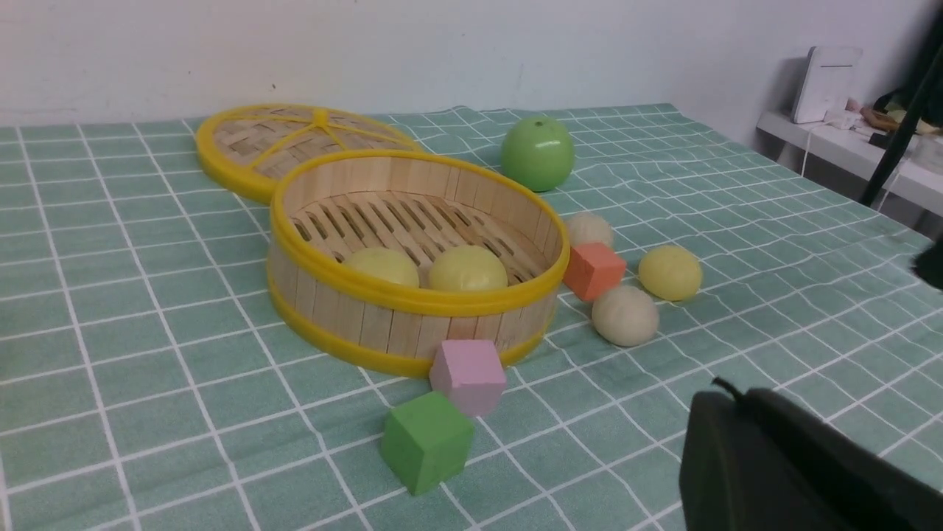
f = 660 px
please estimate depth for the basket
Give it in mm. No need to be exact. 391 millimeters
Does the basket surpass 80 millimeters in width? Yes
